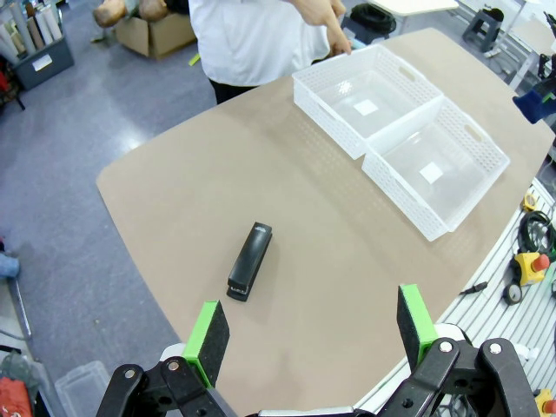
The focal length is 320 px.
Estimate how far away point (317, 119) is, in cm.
62.2
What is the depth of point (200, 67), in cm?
206.1
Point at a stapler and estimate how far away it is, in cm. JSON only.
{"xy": [249, 259], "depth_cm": 44.5}
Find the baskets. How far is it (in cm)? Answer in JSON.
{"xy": [395, 134], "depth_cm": 58.4}
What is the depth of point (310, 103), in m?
0.60
